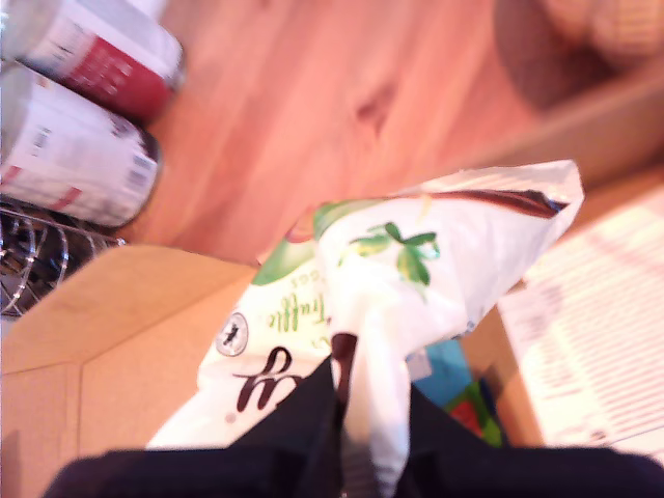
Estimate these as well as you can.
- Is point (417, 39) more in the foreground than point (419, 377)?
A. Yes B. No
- B
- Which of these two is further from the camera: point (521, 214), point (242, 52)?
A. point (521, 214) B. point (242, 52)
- B
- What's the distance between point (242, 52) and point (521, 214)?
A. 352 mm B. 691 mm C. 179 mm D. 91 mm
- A
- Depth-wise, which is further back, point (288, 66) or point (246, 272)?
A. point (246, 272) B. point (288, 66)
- B
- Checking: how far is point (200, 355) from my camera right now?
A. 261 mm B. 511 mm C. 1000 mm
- A
